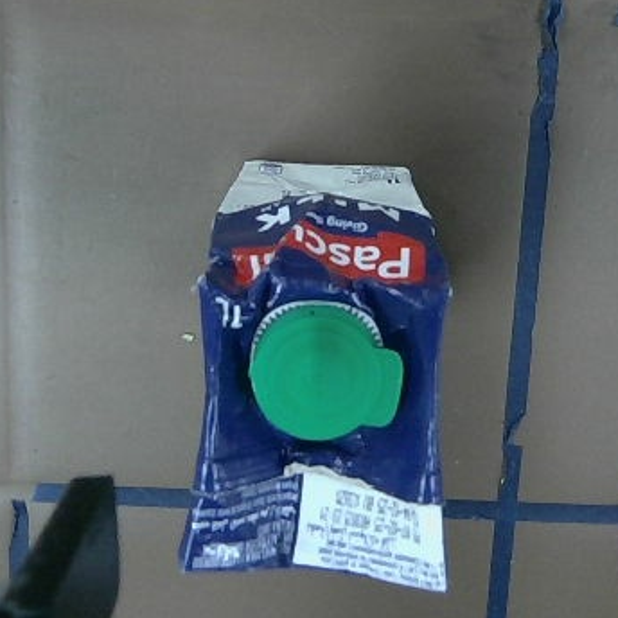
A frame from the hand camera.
**Question:** For a two-finger grasp, how wide is the green cap? Use millimeters.
**Answer:** 35 millimetres

**Question:** The green cap — depth? Use millimeters.
**Answer:** 193 millimetres

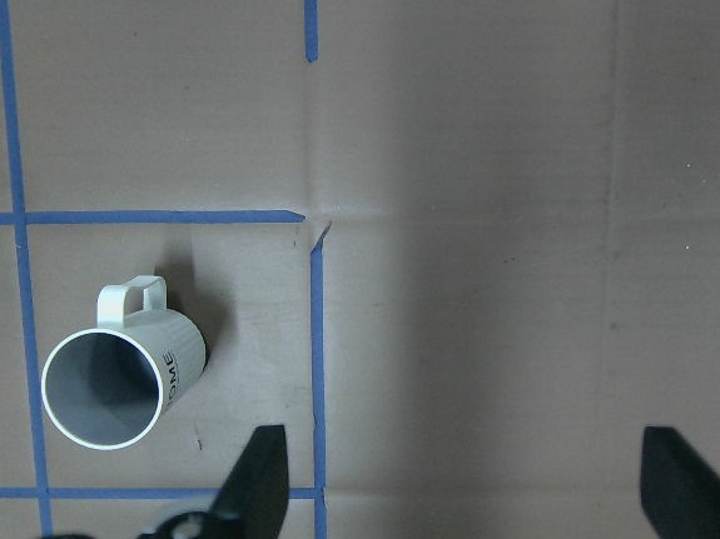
**Question:** For a two-finger grasp, how wide is the cup? Use millimeters.
**Answer:** 112 millimetres

**Question:** The cup — depth? Use millimeters.
**Answer:** 470 millimetres

